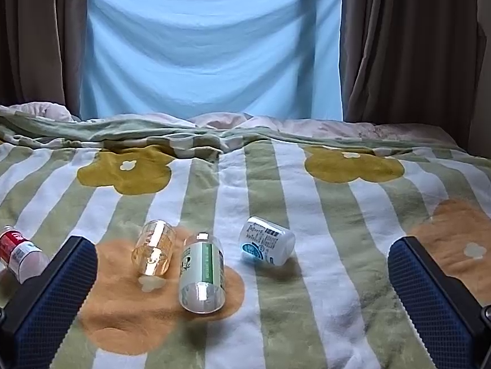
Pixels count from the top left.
Query: Given the small blue-and-white bottle seen at (265, 241) and the green-labelled bottle seen at (201, 272), return the one closer to the camera.
Result: the green-labelled bottle
Query: The striped blanket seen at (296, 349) — depth? Report lengths in cm. No need to be exact.
Result: about 36 centimeters
Query: The small blue-and-white bottle seen at (265, 241) — how wide is it in reality? Report lengths in cm. No need to be exact.
Result: about 9 centimeters
